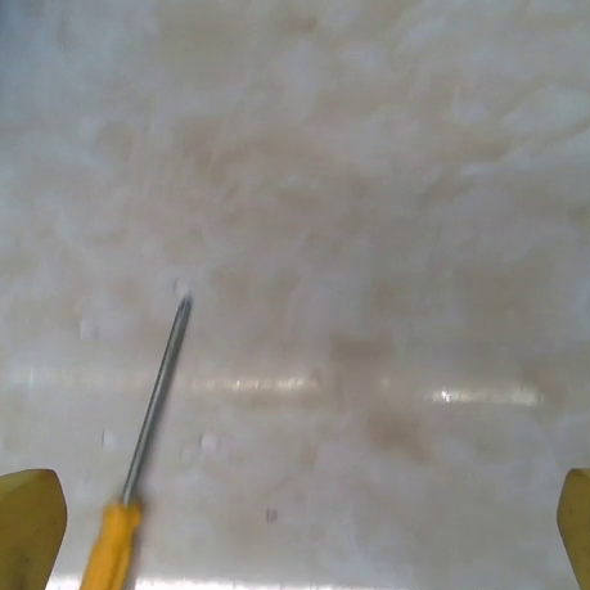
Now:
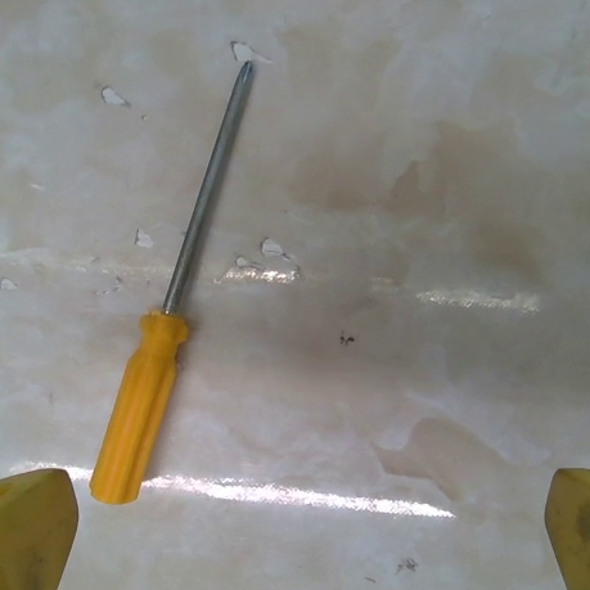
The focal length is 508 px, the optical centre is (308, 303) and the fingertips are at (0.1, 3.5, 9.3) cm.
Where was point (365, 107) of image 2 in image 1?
[277, 325]
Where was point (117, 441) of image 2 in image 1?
out of view
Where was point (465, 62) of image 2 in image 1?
[352, 288]
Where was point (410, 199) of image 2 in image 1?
[316, 396]
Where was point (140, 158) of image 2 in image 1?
[106, 375]
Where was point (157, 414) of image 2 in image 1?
out of view
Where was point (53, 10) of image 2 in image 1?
[43, 268]
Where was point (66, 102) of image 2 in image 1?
[50, 332]
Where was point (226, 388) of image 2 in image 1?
[173, 561]
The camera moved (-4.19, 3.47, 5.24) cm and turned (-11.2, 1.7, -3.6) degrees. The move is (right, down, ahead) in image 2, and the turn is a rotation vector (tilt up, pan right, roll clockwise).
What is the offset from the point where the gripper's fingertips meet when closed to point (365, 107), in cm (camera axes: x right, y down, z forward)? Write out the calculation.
Match in image 1: (277, 325)
Lens distortion: small
Corrected for the turn = (277, 325) rotated by (11.2, -1.7, 3.6) degrees = (263, 223)
Shift in y = 223 − 107 = 116 px
Pixels from centre = 223 − 303 = -80 px
Depth = (focal length × move down − pixels from centre × move ahead) / shift = (508 × 3.47 − (-80) × 5.24) / 116 = (1762.76 − (-419.2)) / 116 = 2181.96 / 116 = 18.8 cm
Right of the camera = (x − centre x) × depth / focal length = (365 − 308) × 18.8 / 508 = 2.1 cm
Down from the camera = (y − centre y) × depth / focal length = (107 − 303) × 18.8 / 508 = -7.3 cm
Offset = (right, down, depth) − fingertips = (2.1, -7.3, 18.8) − (0.1, 3.5, 9.3) = (2.0, -10.8, 9.5) cm
Between the fingers? no
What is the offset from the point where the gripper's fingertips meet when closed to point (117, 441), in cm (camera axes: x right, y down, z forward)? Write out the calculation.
Match in image 1: out of view, so can't triangulate
Estimated depth ≈ 17.3 cm
Right of the camera = (x − centre x) × depth / focal length = (117 − 308) × 17.3 / 508 = -6.5 cm
Down from the camera = (y − centre y) × depth / focal length = (441 − 303) × 17.3 / 508 = 4.7 cm
Offset = (right, down, depth) − fingertips = (-6.5, 4.7, 17.3) − (0.1, 3.5, 9.3) = (-6.6, 1.2, 8.0) cm
Between the fingers? no
